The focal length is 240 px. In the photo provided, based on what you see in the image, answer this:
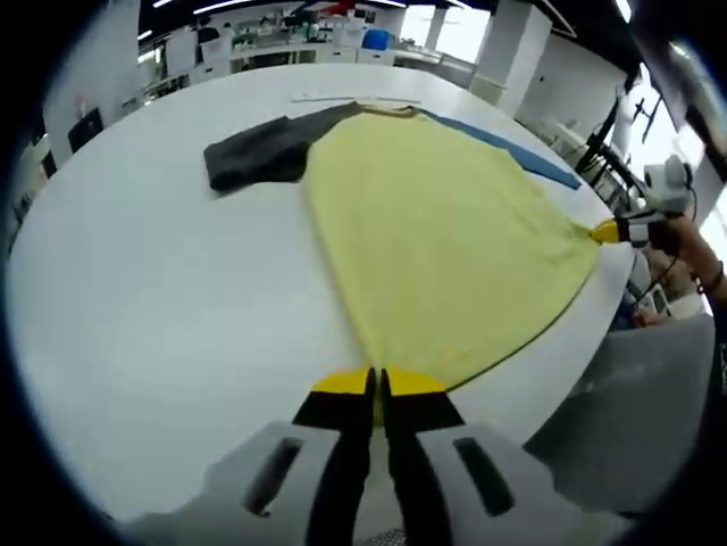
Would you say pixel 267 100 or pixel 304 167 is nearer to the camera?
pixel 304 167

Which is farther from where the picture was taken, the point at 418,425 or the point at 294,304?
the point at 294,304

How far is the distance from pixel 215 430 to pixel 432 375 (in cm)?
13.7

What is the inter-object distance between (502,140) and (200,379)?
2.027 ft

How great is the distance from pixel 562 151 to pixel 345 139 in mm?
2459

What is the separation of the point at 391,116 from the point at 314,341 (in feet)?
1.24

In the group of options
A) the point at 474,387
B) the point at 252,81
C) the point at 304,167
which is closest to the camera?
the point at 474,387

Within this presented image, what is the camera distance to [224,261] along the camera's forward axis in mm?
158

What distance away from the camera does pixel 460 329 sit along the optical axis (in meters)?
0.15

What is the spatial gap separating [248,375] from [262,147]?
240 mm

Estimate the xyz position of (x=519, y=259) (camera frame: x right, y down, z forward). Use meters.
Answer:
(0.144, -0.007, 0.206)

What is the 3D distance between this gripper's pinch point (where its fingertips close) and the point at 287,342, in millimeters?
52

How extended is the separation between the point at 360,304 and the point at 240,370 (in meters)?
0.09

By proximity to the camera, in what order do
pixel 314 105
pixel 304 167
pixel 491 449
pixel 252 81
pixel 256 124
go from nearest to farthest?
pixel 491 449 < pixel 304 167 < pixel 256 124 < pixel 314 105 < pixel 252 81

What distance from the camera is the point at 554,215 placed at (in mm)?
272

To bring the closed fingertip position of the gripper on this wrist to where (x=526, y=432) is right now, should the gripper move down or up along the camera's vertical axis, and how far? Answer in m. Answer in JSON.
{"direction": "down", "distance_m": 0.071}

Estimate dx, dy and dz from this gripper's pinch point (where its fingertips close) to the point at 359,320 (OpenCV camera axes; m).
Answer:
(-0.007, -0.016, 0.026)

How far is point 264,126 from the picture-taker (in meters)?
0.26

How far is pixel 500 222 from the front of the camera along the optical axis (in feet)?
0.77

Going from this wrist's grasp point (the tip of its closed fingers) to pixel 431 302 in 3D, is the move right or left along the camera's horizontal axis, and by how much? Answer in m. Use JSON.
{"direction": "right", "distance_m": 0.041}

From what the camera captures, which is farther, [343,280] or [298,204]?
[298,204]

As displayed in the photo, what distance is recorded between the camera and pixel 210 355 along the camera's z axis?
119 mm

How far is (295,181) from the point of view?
0.725ft

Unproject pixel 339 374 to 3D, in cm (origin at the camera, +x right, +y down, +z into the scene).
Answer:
(-1.6, 4.9, 10.1)

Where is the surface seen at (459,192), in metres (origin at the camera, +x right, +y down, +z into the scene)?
(0.095, -0.083, 0.247)

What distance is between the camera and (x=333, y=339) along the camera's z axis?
0.14 metres

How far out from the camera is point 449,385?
0.13m
